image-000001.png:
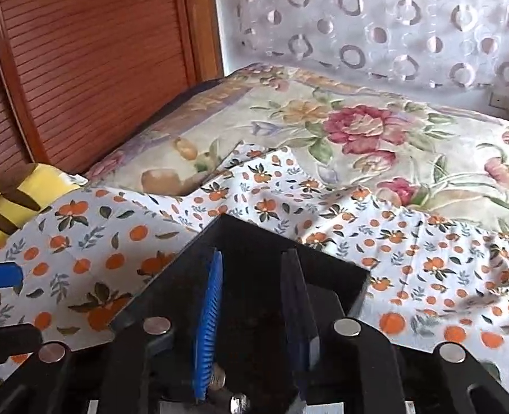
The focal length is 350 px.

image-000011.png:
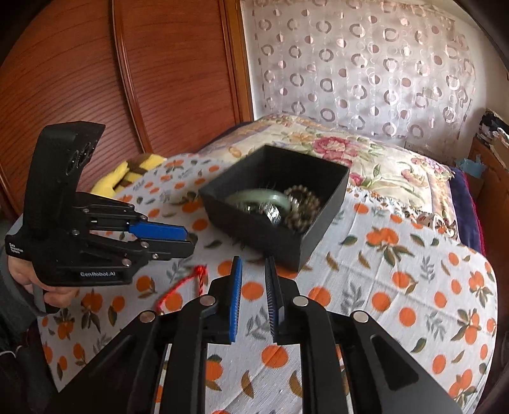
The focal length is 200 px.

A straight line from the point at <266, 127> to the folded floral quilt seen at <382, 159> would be 711 mm long.
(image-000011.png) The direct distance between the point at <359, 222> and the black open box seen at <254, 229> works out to 134 mm.
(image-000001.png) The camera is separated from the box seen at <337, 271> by 227 mm.
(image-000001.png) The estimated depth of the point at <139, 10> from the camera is 953 mm.
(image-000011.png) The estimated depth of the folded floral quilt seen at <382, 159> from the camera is 838 mm.
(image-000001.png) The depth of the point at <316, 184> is 820 mm.
